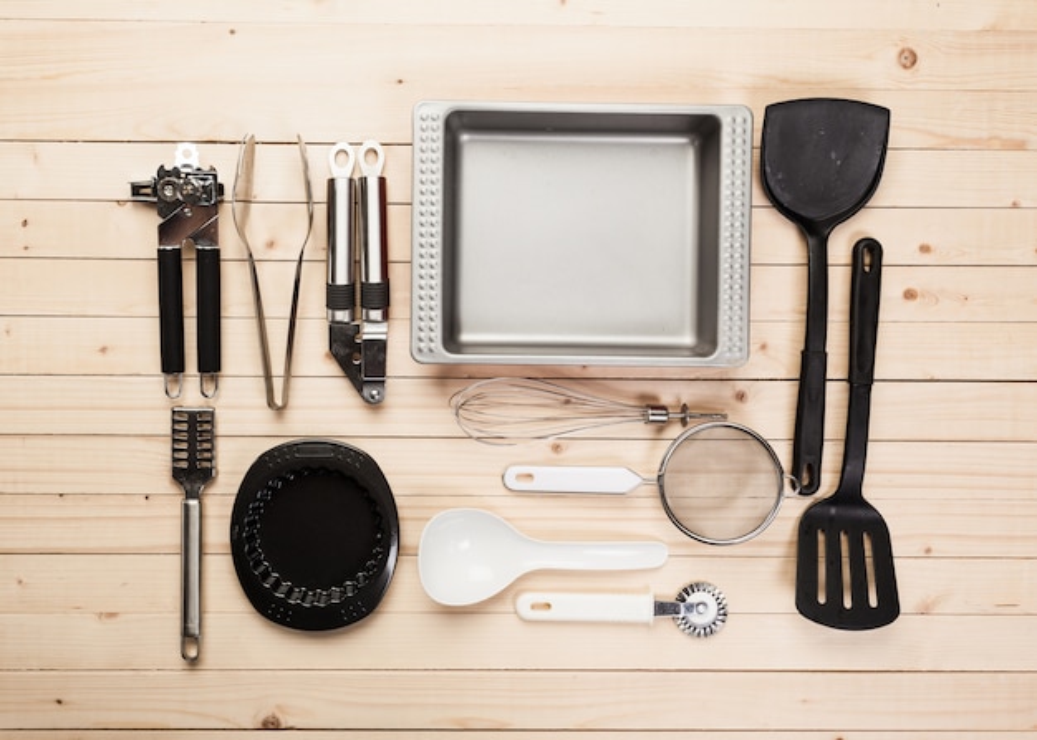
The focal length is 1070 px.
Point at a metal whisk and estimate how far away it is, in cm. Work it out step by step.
Position in the image: (547, 411)
Edges: (451, 404), (726, 414)
Span in the image = √((726 − 451)² + (414 − 404)²) = 275 px
Actual span ≈ 22.4 cm
Depth = focal length × actual span ÷ span in the image = 1070 × 22.4 ÷ 275 = 87.2 cm
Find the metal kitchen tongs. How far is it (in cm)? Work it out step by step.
Position in the image: (257, 300)
Edges: (250, 134), (280, 406)
Span in the image = √((280 − 250)² + (406 − 134)²) = 274 px
Actual span ≈ 22.0 cm
Depth = focal length × actual span ÷ span in the image = 1070 × 22.0 ÷ 274 = 85.9 cm
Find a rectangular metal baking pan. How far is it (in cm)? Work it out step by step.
Position in the image: (580, 234)
Edges: (414, 230), (746, 237)
Span in the image = √((746 − 414)² + (237 − 230)²) = 332 px
Actual span ≈ 26.6 cm
Depth = focal length × actual span ÷ span in the image = 1070 × 26.6 ÷ 332 = 85.7 cm
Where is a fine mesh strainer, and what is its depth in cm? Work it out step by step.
Position in the image: (689, 482)
Edges: (504, 475), (795, 485)
Span in the image = √((795 − 504)² + (485 − 475)²) = 291 px
Actual span ≈ 23.5 cm
Depth = focal length × actual span ÷ span in the image = 1070 × 23.5 ÷ 291 = 86.4 cm
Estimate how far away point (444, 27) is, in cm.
86.1
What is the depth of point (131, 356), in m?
0.87
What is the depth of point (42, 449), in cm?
87.4
